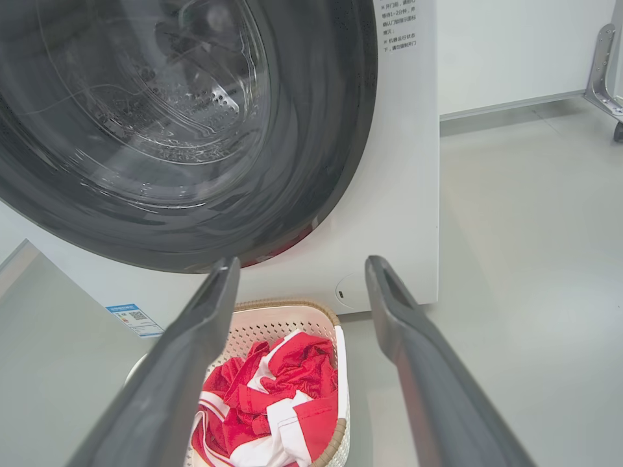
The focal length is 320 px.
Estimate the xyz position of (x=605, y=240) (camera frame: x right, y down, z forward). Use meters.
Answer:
(0.552, 0.012, 0.577)

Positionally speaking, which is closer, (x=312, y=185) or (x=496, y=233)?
(x=312, y=185)

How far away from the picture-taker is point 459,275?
0.61m

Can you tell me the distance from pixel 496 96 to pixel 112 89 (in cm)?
94.2

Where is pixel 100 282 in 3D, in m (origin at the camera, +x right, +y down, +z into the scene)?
(-0.353, 0.082, 0.528)

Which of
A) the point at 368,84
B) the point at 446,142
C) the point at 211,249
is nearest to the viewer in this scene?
the point at 368,84

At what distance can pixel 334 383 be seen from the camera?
421 millimetres

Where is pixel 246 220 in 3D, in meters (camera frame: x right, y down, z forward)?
(-0.083, -0.016, 0.411)

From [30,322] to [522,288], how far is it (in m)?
1.21

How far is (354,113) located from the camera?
324mm

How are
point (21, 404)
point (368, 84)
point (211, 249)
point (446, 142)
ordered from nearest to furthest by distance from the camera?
1. point (368, 84)
2. point (211, 249)
3. point (21, 404)
4. point (446, 142)

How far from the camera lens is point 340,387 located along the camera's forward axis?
355mm

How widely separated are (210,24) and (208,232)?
0.23 m

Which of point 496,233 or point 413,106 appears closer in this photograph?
point 413,106

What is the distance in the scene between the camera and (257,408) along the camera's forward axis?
16.31 inches

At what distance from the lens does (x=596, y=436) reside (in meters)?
0.35

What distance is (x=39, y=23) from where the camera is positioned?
33.6 cm

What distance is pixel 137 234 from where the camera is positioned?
1.442 ft

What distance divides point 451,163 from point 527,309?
1.707 feet

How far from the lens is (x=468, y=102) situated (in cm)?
91.9

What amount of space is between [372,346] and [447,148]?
69.4 centimetres

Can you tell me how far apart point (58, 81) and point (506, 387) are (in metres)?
0.70
